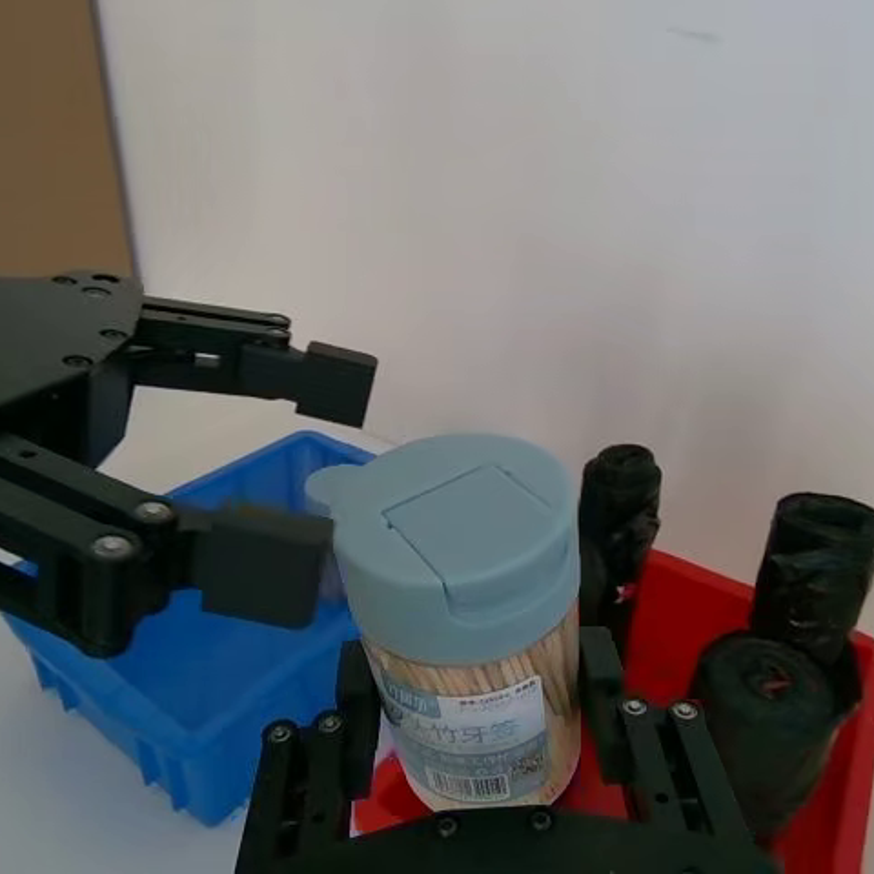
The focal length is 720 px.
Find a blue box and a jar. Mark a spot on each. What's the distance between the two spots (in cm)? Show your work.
Blue box: at (186, 701), depth ~ 40.9 cm
Jar: at (457, 523), depth ~ 12.6 cm
Difference in the image plane ~ 20.8 cm
Depth difference = 40.9 - 12.6 = 28.3 cm
Straight-line distance = sqrt(difference in the image plane**2 + depth difference**2) = sqrt(20.8**2 + 28.3**2) = 35.1 cm
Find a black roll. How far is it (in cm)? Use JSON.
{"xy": [825, 538], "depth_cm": 29.9}
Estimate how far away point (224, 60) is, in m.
0.618
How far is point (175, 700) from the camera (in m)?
0.408
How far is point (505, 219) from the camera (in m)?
0.524
